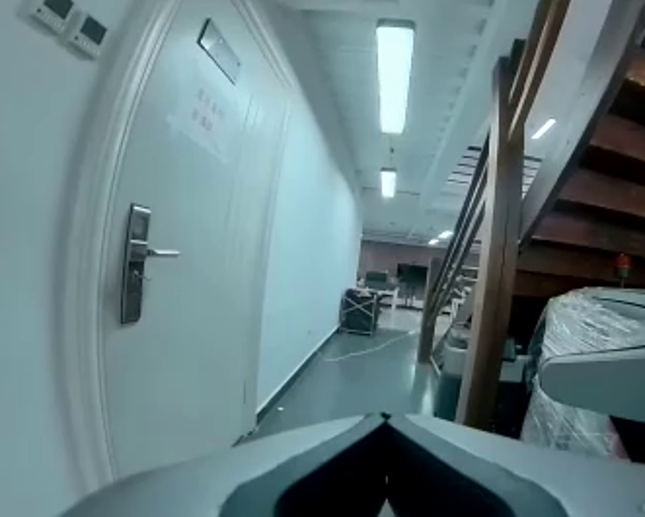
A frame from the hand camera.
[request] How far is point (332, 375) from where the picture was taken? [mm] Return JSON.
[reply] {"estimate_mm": 2528}
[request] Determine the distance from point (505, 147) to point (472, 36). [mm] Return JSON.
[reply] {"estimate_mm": 807}
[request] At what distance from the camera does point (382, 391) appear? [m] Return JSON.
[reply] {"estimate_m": 2.258}
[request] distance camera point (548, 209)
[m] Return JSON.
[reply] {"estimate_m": 0.989}
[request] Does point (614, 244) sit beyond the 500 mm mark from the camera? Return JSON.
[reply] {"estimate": true}
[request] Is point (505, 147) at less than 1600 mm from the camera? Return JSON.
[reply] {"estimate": true}
